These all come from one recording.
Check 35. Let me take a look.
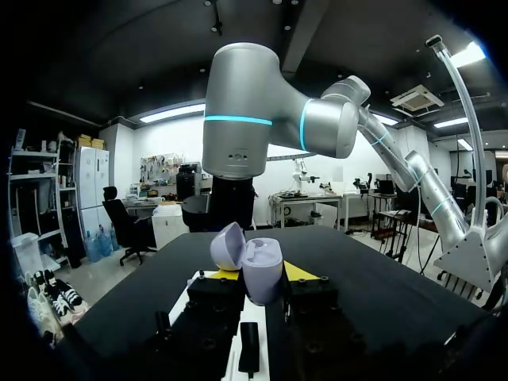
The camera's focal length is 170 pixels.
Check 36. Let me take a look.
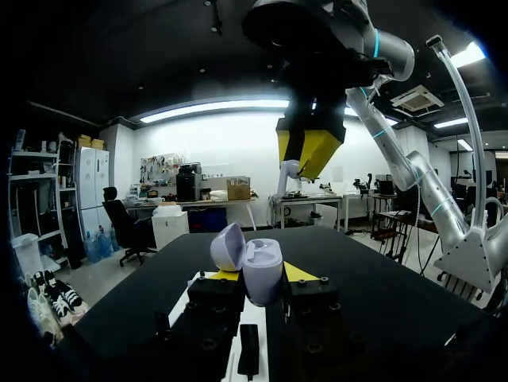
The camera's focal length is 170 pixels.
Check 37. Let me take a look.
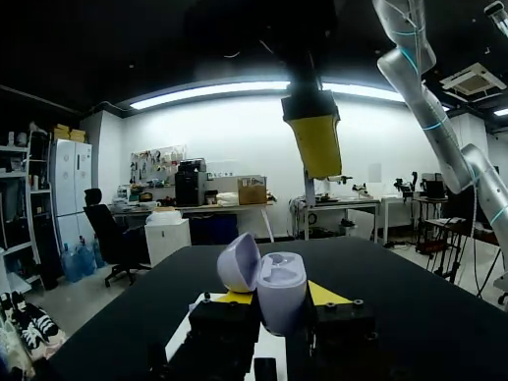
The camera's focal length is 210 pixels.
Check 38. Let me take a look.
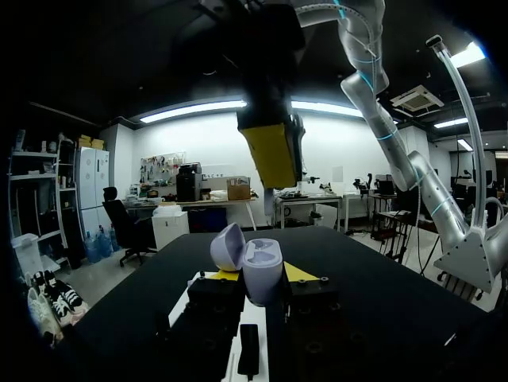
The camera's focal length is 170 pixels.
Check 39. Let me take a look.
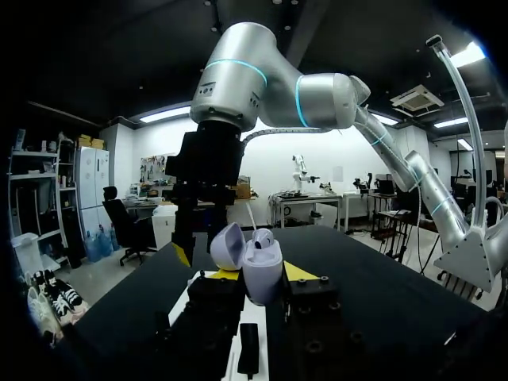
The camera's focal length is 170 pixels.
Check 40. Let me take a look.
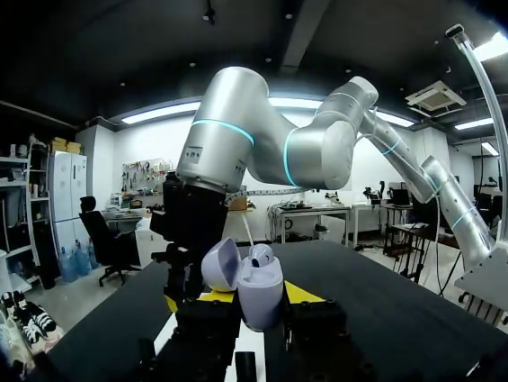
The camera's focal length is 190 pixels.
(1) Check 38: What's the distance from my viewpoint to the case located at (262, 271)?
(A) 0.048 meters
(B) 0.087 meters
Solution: (B) 0.087 meters
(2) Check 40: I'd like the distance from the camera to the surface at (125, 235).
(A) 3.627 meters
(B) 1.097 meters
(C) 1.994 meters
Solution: (C) 1.994 meters
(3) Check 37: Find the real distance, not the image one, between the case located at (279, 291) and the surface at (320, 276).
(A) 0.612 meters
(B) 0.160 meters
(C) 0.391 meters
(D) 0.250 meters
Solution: (C) 0.391 meters
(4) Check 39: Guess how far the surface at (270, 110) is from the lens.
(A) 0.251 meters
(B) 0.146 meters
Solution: (A) 0.251 meters
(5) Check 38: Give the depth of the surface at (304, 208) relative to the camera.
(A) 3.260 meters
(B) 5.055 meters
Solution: (A) 3.260 meters
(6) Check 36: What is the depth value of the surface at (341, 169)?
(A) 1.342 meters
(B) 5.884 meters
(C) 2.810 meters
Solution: (C) 2.810 meters
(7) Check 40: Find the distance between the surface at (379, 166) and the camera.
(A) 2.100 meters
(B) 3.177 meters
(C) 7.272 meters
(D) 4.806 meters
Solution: (B) 3.177 meters
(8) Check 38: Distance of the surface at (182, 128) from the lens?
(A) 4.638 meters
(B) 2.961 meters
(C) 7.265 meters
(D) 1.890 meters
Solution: (B) 2.961 meters
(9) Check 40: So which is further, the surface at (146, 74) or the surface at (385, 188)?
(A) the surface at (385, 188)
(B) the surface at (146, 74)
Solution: (A) the surface at (385, 188)
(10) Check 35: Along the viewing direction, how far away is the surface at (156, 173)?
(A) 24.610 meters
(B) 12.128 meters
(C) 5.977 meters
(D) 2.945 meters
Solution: (D) 2.945 meters
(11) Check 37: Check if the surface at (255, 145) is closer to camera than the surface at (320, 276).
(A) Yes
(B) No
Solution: (B) No
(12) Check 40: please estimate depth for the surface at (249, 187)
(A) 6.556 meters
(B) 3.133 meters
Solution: (B) 3.133 meters
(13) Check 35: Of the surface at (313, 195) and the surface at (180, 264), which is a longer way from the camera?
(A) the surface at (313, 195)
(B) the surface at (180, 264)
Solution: (A) the surface at (313, 195)
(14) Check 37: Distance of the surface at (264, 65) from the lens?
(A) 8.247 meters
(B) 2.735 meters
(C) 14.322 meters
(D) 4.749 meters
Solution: (B) 2.735 meters
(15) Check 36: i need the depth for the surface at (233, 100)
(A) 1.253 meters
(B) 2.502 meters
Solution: (B) 2.502 meters
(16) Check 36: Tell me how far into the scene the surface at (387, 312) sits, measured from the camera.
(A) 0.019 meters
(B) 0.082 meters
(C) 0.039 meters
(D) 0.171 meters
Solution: (D) 0.171 meters
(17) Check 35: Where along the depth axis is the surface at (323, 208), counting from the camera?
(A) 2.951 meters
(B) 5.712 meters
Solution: (A) 2.951 meters
